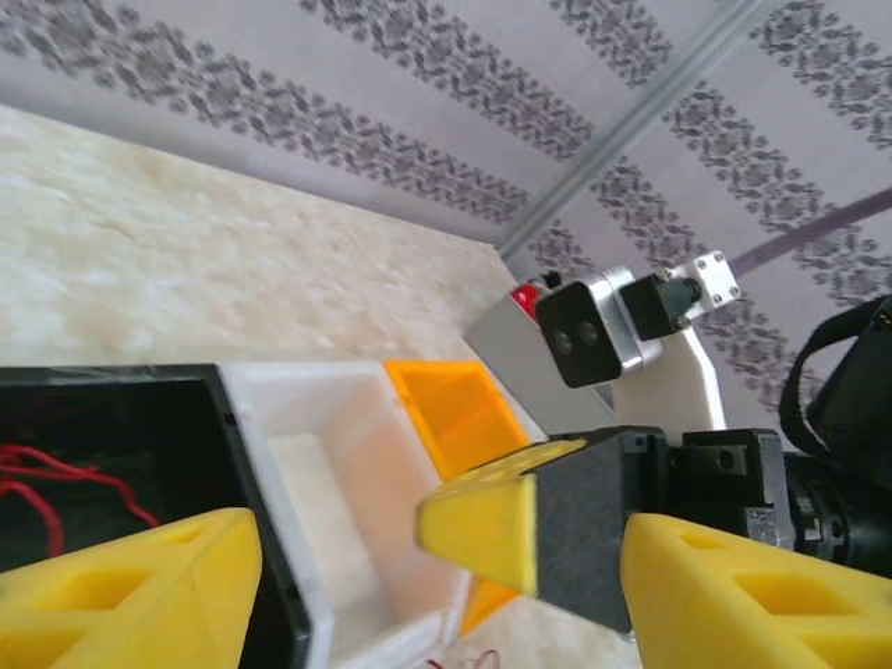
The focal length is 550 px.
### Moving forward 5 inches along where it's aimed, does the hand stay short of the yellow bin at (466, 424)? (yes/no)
Yes

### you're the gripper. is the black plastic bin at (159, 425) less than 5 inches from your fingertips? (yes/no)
No

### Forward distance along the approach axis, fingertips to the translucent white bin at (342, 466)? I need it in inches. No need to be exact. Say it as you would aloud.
Ten inches

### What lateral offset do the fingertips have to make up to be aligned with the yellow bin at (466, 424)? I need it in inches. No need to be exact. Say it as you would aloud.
One inch to the right

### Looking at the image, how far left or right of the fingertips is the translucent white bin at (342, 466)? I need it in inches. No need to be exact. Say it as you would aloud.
Three inches to the left

